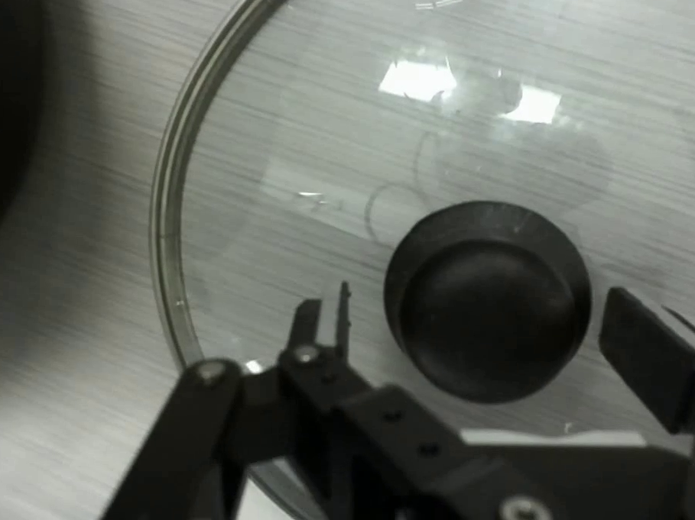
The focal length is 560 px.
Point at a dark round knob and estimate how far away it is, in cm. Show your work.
Pixel: (487, 285)
Edges: (415, 225), (559, 369)
Apparent span = sqrt((559 - 415)^2 + (369 - 225)^2) = 204 px
Real span ≈ 5.5 cm
Depth = focal length * real span / apparent span = 560 * 5.5 / 204 = 15.1 cm
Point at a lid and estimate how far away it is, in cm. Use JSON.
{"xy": [619, 101], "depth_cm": 17.6}
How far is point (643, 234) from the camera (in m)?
0.182
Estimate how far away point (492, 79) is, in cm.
18.3
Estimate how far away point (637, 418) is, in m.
0.196
